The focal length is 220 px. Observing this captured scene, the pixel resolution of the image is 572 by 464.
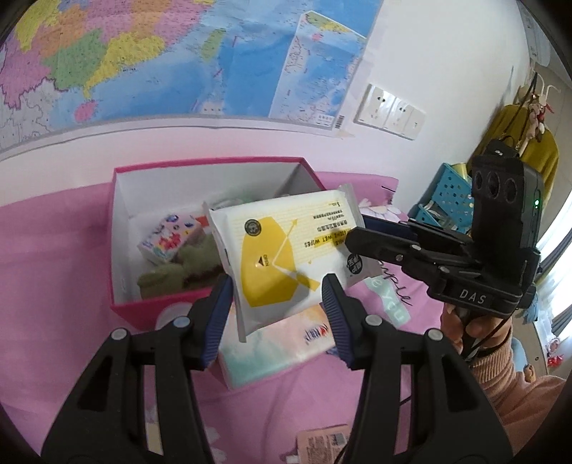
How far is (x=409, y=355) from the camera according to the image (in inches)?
2.32

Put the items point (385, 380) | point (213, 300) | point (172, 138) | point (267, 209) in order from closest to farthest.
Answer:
point (385, 380) < point (213, 300) < point (267, 209) < point (172, 138)

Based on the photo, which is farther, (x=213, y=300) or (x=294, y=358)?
(x=294, y=358)

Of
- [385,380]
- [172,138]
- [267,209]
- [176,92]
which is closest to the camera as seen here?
[385,380]

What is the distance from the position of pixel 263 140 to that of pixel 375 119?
9.52 inches

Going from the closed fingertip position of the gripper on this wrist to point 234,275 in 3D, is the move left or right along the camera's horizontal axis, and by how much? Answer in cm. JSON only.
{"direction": "left", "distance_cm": 2.2}

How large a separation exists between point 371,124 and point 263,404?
0.500 m

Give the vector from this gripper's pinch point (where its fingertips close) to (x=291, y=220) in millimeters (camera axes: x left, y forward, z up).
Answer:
(-9, 2, 37)

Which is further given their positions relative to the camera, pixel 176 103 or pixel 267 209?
pixel 176 103

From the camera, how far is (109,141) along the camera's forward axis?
223mm

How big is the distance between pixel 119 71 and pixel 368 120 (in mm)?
431

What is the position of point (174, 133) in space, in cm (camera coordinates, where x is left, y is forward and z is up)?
(14.4, 26.7, 12.8)

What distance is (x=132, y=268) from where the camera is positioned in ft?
0.775

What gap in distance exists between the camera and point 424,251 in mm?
117

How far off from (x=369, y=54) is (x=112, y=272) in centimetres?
46.5

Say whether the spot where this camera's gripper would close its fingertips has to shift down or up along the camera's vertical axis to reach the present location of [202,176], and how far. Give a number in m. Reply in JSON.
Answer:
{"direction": "up", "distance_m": 0.101}

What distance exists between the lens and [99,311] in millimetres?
188

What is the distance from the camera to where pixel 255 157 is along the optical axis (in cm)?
30.4

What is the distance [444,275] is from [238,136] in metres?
0.315

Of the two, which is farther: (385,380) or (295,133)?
(295,133)

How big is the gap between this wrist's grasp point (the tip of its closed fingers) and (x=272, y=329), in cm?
9.3

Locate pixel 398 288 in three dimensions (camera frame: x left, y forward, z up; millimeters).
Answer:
(-222, 346, -119)

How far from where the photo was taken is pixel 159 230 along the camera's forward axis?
257 mm

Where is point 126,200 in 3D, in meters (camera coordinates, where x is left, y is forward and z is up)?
(0.211, 0.255, 0.033)

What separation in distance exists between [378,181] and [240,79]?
0.428m

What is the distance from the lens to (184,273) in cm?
20.6

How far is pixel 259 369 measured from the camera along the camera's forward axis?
0.546 feet
